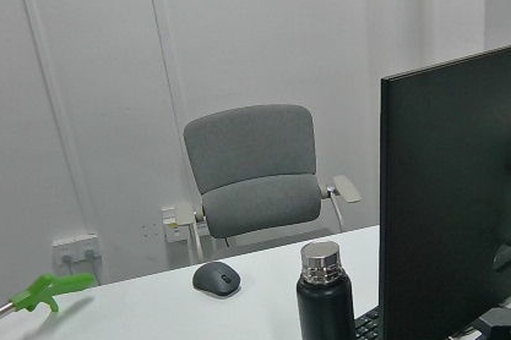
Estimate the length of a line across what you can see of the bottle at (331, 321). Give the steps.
True span ~ 6.6 cm
Opposite edges: (300, 324), (353, 320)
Apparent span = sqrt((353 - 300)**2 + (324 - 320)**2) = 53 px
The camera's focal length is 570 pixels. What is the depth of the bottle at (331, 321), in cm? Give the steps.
Depth = focal length * true span / apparent span = 570 * 6.6 / 53 = 71.0 cm
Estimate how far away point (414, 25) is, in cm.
208.1
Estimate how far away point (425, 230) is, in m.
0.568
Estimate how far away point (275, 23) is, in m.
2.237
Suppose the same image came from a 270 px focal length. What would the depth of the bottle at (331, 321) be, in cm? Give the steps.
Depth = focal length * true span / apparent span = 270 * 6.6 / 53 = 33.6 cm
